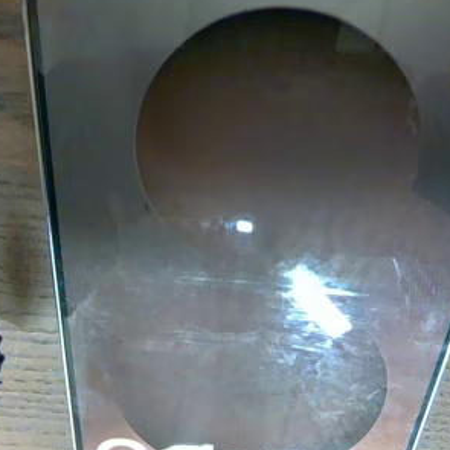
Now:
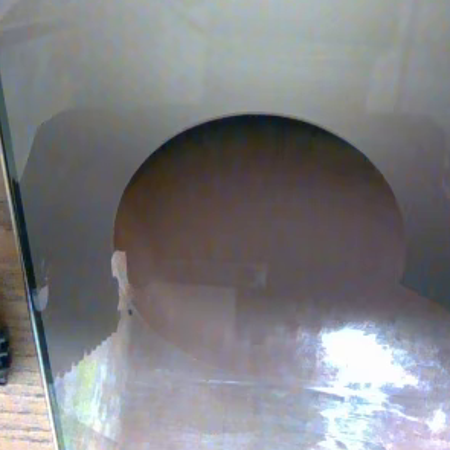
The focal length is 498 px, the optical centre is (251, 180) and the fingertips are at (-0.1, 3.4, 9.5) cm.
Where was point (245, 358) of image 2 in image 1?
[256, 257]
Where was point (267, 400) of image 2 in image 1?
[272, 300]
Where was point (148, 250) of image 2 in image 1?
[165, 145]
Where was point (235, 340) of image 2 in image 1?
[247, 239]
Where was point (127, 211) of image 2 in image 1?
[150, 106]
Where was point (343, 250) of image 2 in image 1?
[359, 155]
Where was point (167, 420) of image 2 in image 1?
[174, 318]
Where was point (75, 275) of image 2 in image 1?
[93, 175]
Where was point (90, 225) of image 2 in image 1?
[113, 121]
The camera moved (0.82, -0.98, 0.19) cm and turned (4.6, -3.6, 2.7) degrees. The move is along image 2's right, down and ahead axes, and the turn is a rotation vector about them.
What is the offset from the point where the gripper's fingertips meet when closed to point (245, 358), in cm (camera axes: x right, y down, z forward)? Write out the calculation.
Match in image 1: (256, 257)
Lens distortion: small
With the camera's turn undone = (256, 257) rotated by (-4.6, 3.6, -2.7) degrees = (292, 298)
Shift in y = 298 - 358 = -60 px
Pixels from centre = 298 - 180 = 118 px
Depth = (focal length · move down - pixels from centre · move ahead) / shift = (498 · (-0.98) - 118 · 0.19) / (-60) = (-488.04 - 22.42) / (-60) = -510.46 / (-60) = 8.5 cm
Right of the camera = (x - centre x) · depth / focal length = (245 - 251) · 8.5 / 498 = -0.1 cm
Down from the camera = (y - centre y) · depth / focal length = (358 - 180) · 8.5 / 498 = 3.0 cm
From the fingertips = (right, down, depth) - fingertips = (-0.1, 3.0, 8.5) - (-0.1, 3.4, 9.5) = (0.0, -0.4, -1.0) cm
Between the fingers? yes
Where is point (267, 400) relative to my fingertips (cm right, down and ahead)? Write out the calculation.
Match in image 1: (272, 300)
Lens distortion: small
With the camera's turn undone = (272, 300) rotated by (-4.6, 3.6, -2.7) degrees = (311, 342)
Shift in y = 342 - 400 = -58 px
Pixels from centre = 342 - 180 = 162 px
Depth = (focal length · move down - pixels from centre · move ahead) / shift = (498 · (-0.98) - 162 · 0.19) / (-58) = (-488.04 - 30.78) / (-58) = -518.82 / (-58) = 8.9 cm
Right of the camera = (x - centre x) · depth / focal length = (267 - 251) · 8.9 / 498 = 0.3 cm
Down from the camera = (y - centre y) · depth / focal length = (400 - 180) · 8.9 / 498 = 3.9 cm
From the fingertips = (right, down, depth) - fingertips = (0.3, 3.9, 8.9) - (-0.1, 3.4, 9.5) = (0.4, 0.5, -0.6) cm
Between the fingers? yes
